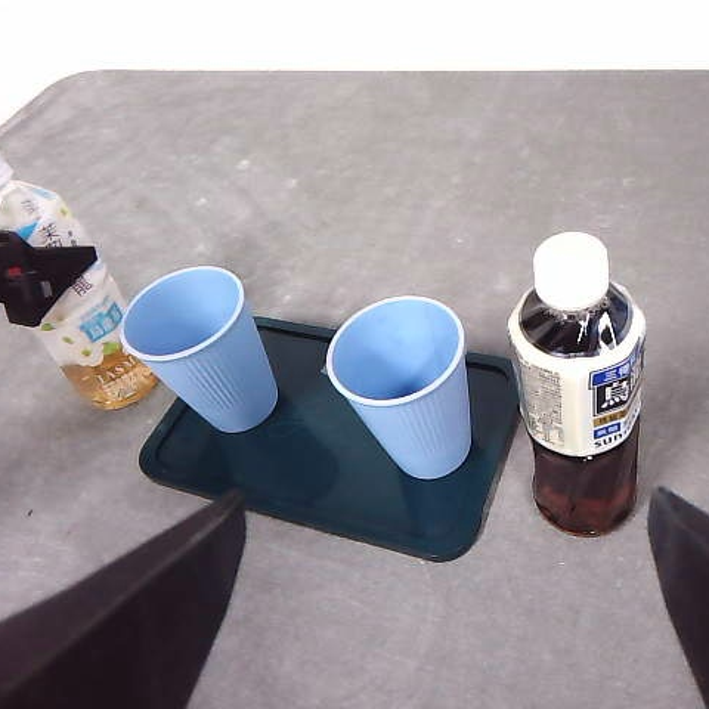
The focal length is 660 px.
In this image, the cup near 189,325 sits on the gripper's left.
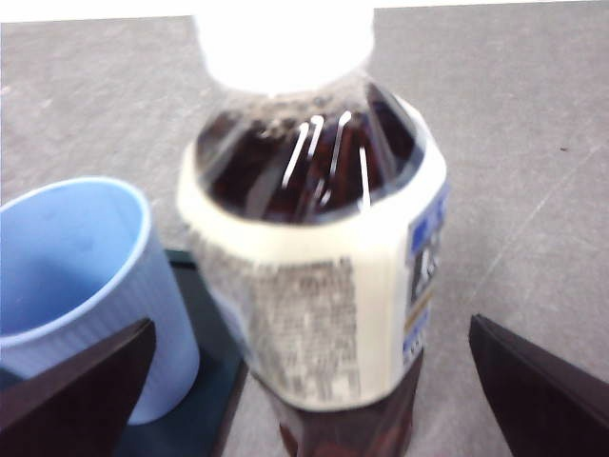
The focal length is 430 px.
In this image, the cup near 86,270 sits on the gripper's left.
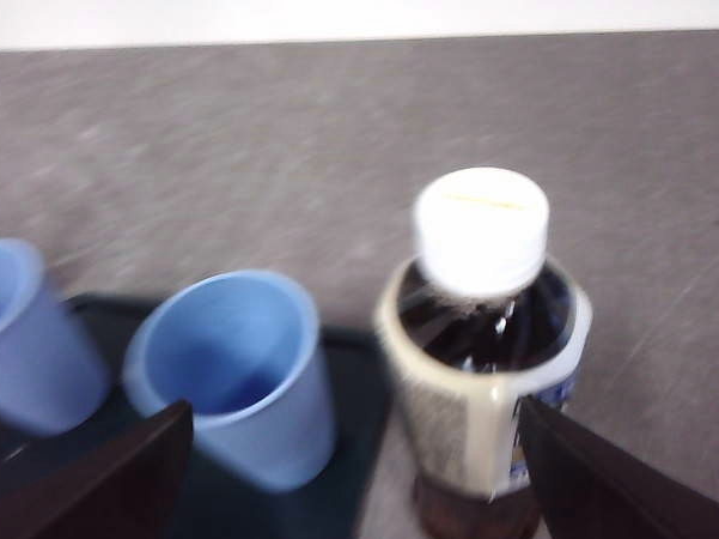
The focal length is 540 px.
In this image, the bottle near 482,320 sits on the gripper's right.
